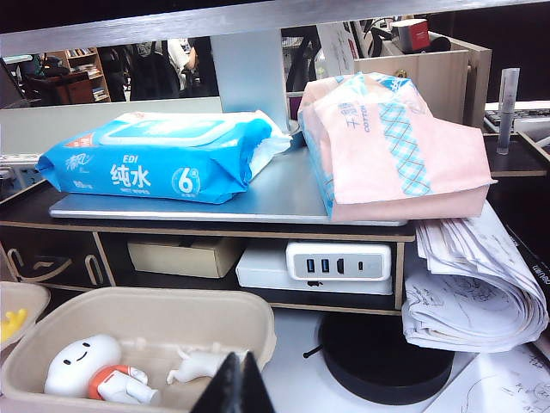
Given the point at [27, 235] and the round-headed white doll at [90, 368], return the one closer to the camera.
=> The round-headed white doll at [90, 368].
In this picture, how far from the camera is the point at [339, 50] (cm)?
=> About 53.1 centimetres.
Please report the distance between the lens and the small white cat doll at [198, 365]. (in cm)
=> About 31.3 centimetres.
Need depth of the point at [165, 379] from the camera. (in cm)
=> About 31.2 centimetres.
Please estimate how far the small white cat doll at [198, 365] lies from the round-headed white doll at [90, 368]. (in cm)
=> About 7.9 centimetres.
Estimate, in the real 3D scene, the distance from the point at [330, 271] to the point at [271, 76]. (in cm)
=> About 21.0 centimetres.
